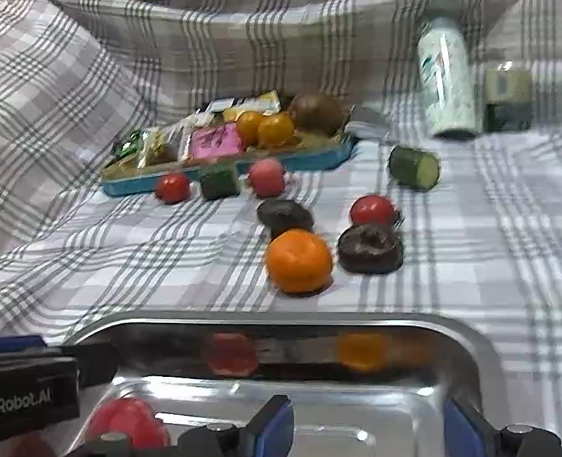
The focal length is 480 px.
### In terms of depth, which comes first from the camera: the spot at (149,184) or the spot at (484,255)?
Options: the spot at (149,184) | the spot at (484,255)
the spot at (484,255)

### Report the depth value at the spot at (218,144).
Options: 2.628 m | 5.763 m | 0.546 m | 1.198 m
0.546 m

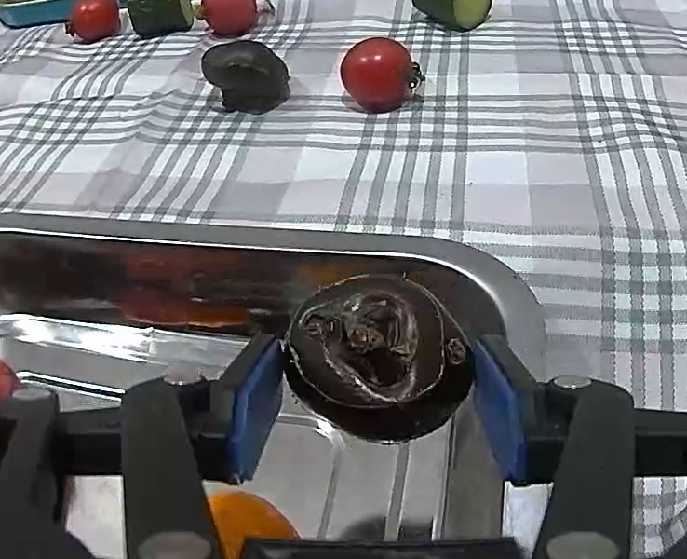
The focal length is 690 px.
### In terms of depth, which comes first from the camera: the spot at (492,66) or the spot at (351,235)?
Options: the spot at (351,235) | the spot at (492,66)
the spot at (351,235)

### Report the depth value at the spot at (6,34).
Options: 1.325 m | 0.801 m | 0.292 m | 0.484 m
0.484 m

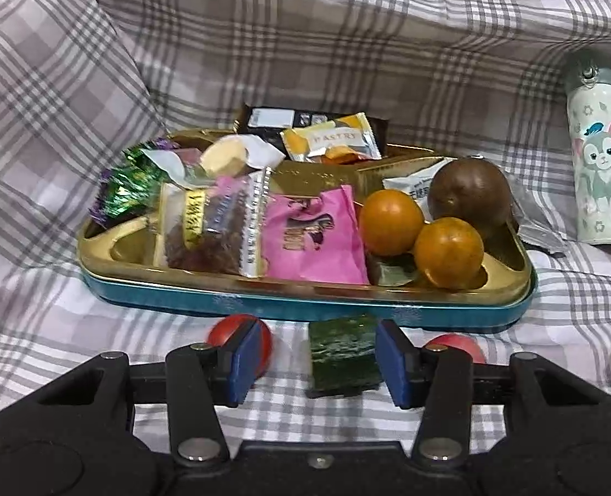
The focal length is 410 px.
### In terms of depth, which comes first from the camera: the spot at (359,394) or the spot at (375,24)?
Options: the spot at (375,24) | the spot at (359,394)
the spot at (359,394)

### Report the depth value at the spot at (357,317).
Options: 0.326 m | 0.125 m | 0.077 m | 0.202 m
0.202 m

